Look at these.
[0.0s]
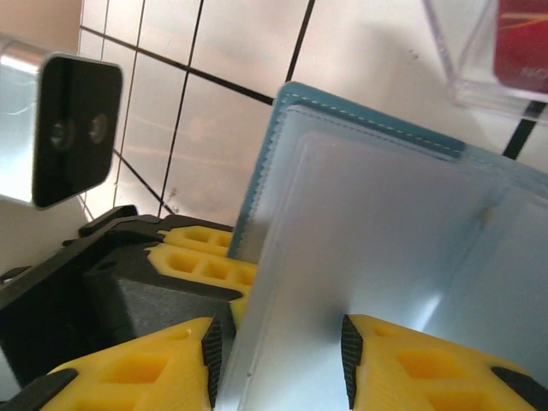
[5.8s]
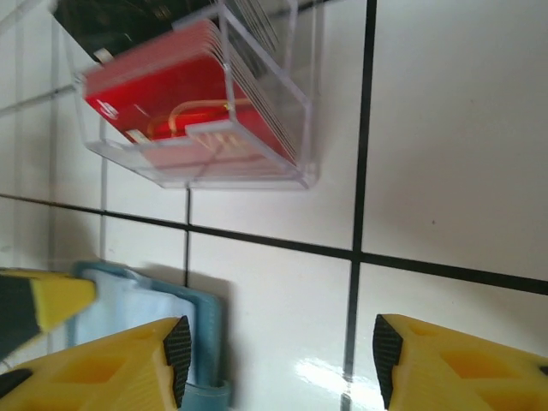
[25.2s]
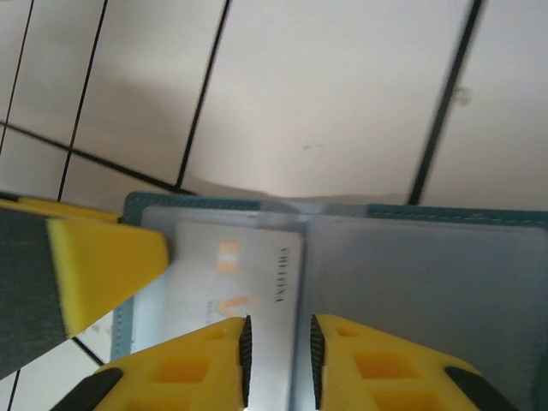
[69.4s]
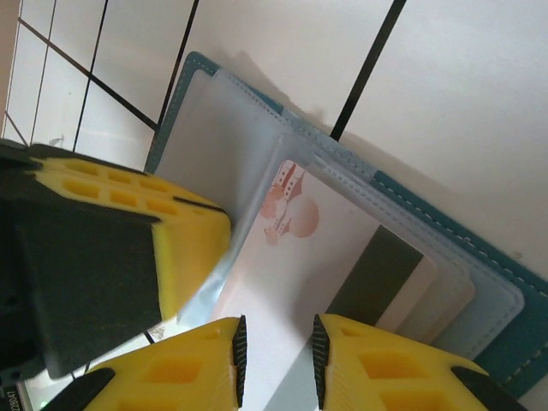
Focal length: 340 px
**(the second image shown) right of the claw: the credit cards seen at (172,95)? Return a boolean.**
false

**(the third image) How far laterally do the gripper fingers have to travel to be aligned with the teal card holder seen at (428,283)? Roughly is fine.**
Looks like 4 centimetres to the right.

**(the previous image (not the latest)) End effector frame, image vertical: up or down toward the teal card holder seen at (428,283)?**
Shift up, then it points at the teal card holder seen at (428,283).

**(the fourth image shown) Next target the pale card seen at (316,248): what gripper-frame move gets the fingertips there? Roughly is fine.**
Roughly 1 centimetre to the right, 2 centimetres up and 1 centimetre forward.

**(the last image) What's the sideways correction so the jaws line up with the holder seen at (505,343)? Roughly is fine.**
About 5 centimetres to the right, I think.

